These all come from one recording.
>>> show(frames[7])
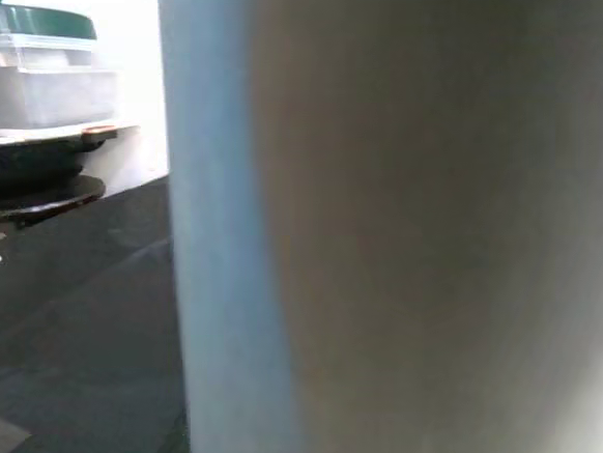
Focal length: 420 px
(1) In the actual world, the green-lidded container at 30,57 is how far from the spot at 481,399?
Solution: Roughly 0.595 meters.
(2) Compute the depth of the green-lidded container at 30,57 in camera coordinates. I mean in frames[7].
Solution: Roughly 0.488 meters.
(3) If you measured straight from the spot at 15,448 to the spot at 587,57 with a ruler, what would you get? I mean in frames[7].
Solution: Roughly 0.194 meters.
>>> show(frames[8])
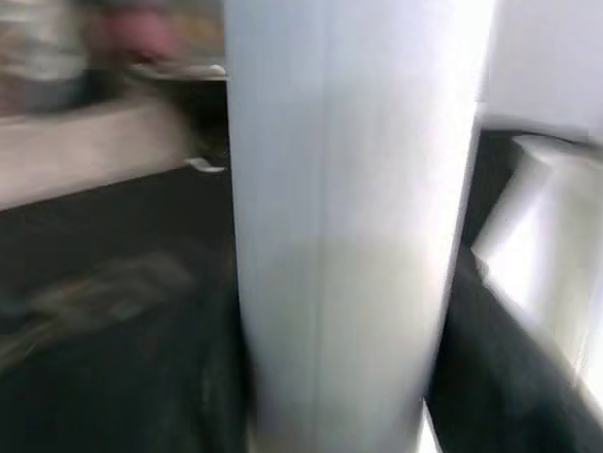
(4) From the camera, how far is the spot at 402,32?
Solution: Roughly 0.051 meters.
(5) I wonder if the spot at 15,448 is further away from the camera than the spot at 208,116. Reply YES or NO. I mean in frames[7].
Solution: YES.
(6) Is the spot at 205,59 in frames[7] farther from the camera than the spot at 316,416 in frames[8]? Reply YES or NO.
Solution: NO.
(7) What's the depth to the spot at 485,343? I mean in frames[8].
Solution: Roughly 0.064 meters.
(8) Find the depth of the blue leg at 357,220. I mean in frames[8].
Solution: Roughly 0.057 meters.
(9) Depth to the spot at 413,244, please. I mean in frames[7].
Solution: Roughly 0.064 meters.
